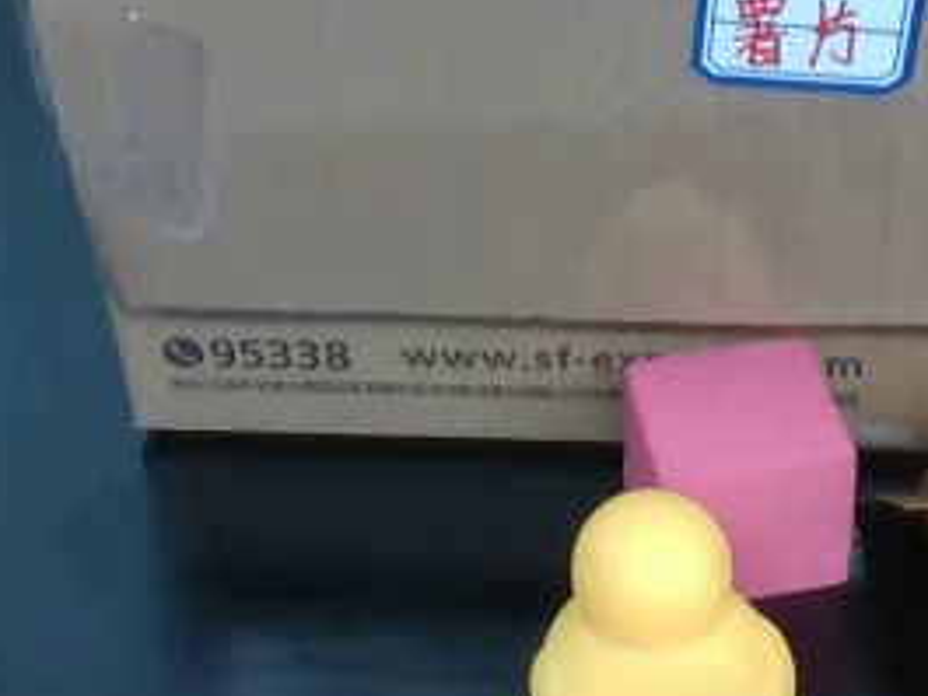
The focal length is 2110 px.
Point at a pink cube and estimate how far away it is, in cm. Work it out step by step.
Location: (740, 463)
Endpoints: (625, 470), (856, 470)
Size in pixels = 856 - 625 = 231 px
Actual size ~ 4.3 cm
Distance = focal length * actual size / size in pixels = 2110 * 4.3 / 231 = 39.3 cm
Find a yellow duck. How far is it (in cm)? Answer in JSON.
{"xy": [660, 662], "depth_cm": 36.4}
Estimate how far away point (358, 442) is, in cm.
44.2
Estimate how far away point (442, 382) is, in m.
0.425
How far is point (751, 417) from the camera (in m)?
0.393
